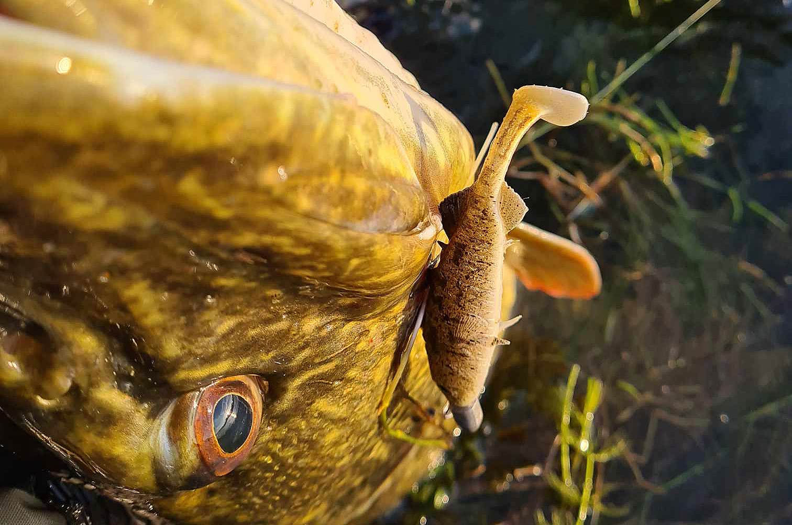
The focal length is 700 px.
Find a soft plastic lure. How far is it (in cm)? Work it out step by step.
Location: (482, 256)
Opposite edges: (456, 421), (532, 86)
Apparent size = √((532 − 456)² + (421 − 86)²) = 344 px
Actual size ≈ 9.0 cm
Depth = focal length × actual size / apparent size = 700 × 9.0 / 344 = 18.3 cm
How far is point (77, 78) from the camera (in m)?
0.11
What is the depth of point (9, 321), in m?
0.14
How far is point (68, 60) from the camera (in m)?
0.11
